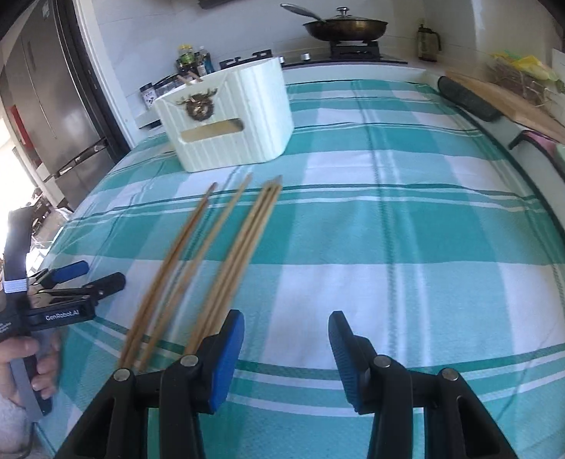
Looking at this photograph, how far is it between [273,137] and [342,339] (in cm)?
25.0

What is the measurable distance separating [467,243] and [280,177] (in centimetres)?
19.9

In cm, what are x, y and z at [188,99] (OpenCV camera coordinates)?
(-11.1, -15.8, 23.6)

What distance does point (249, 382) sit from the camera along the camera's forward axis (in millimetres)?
118

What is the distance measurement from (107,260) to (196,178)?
0.538 ft

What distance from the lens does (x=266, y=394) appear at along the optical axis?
0.11 meters

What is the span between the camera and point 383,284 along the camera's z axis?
0.15 m

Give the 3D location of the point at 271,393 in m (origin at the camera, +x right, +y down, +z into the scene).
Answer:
(-0.007, 0.093, 0.112)

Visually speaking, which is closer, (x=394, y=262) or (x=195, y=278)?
(x=394, y=262)

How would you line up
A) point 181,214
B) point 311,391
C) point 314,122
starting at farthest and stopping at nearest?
point 314,122 → point 181,214 → point 311,391

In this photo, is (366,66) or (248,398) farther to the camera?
(366,66)

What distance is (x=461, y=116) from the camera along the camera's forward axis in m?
0.31

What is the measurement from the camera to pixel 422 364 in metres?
0.10

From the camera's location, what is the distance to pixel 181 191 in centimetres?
29.4

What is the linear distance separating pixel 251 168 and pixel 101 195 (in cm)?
36.3

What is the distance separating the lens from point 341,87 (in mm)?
514

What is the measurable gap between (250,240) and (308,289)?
0.07 metres

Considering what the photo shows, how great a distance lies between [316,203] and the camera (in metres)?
0.22

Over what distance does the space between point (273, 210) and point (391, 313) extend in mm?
139

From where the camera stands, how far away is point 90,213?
0.35m

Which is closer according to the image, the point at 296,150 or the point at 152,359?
the point at 152,359

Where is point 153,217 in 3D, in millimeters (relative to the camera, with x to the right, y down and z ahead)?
(-164, -18, 268)

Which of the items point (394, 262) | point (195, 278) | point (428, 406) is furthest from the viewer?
point (195, 278)
